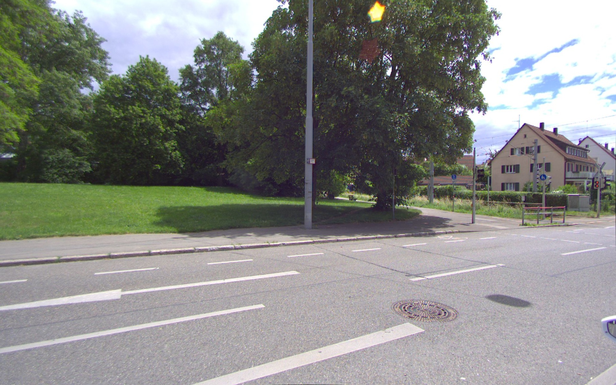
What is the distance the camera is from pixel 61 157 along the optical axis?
3774 cm

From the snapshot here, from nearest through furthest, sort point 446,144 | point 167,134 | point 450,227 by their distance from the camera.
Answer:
point 450,227, point 446,144, point 167,134

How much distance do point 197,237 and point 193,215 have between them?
4761 mm

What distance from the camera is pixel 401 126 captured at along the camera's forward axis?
45.3 ft

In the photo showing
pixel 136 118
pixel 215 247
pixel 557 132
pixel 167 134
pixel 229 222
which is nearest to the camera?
pixel 215 247

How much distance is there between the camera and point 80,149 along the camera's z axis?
40.0 metres

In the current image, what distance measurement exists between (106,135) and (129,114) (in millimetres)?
4442

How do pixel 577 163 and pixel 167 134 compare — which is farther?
pixel 577 163

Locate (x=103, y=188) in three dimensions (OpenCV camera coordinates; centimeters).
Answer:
(-1677, -51, 2566)

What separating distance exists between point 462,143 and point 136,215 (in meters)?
17.6

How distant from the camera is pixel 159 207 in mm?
16166

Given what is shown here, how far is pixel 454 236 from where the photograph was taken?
11.6 m

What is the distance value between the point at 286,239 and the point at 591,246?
931cm

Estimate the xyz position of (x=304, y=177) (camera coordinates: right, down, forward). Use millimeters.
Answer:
(-238, -677, 12563)

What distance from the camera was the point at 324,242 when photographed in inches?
383

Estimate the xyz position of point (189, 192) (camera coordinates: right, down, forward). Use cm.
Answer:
(-1095, -22, 2868)

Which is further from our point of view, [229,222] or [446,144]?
[446,144]

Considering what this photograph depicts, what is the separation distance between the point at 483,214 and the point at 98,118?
36.5 meters

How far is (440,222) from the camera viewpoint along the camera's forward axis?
15.5m

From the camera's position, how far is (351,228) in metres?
12.3

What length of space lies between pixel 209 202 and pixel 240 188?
56.4 ft

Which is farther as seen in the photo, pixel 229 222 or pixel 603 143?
pixel 603 143

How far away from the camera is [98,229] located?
10.1 metres
